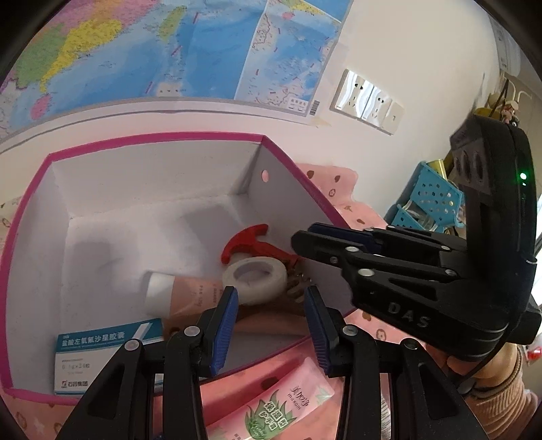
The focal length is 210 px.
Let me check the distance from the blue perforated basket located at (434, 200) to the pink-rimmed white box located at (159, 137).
roughly 34.1 in
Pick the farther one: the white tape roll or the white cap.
The white tape roll, I'd say.
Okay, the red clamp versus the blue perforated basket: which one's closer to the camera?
It's the red clamp.
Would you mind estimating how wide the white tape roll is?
The white tape roll: about 2.3 in.
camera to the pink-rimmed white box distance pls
Somewhere near 7.6 in.
